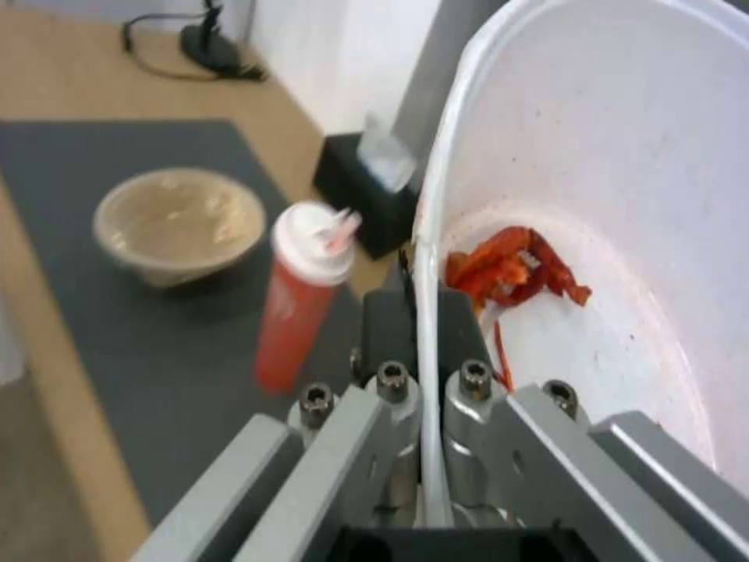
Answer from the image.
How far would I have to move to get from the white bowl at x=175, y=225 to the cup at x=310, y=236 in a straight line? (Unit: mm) Close to 258 mm.
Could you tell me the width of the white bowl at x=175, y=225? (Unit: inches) That'd be about 6 in.
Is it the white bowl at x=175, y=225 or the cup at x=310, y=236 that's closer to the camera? That would be the cup.
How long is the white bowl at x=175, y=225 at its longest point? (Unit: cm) close to 21 cm
